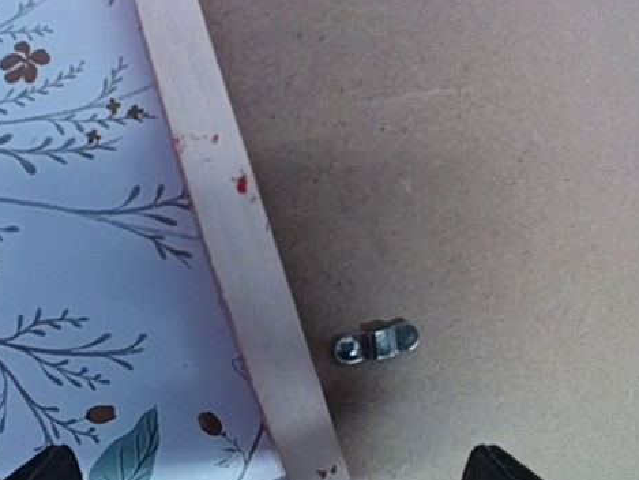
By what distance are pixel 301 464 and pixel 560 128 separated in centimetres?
14.2

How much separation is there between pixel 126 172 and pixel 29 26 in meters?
0.056

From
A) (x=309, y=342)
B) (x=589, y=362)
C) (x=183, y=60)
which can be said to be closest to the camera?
(x=183, y=60)

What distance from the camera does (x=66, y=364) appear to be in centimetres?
10.9

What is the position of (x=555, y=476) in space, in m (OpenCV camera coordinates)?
(0.093, 0.090, 0.149)

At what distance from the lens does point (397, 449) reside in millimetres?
133

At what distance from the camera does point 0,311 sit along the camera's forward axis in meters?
0.104

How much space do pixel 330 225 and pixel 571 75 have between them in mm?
117

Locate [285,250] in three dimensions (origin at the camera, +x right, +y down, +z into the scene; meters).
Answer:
(-0.009, 0.003, 0.126)

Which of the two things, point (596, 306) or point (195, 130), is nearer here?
point (195, 130)

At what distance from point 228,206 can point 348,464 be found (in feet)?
0.279

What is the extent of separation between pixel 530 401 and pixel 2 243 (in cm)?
17.5

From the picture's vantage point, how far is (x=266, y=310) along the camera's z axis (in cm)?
10.5

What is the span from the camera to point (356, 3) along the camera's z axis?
0.444 ft

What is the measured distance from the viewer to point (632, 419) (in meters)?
0.161

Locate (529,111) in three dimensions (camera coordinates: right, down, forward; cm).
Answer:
(7.5, -4.5, 15.0)

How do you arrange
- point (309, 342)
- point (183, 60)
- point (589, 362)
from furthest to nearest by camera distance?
point (589, 362) → point (309, 342) → point (183, 60)

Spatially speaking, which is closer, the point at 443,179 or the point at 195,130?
the point at 195,130

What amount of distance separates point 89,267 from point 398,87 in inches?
4.11

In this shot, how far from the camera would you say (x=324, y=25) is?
5.20 inches

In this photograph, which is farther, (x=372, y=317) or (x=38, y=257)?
(x=372, y=317)

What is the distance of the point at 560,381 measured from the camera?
0.491 ft

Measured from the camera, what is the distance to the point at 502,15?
0.150 meters
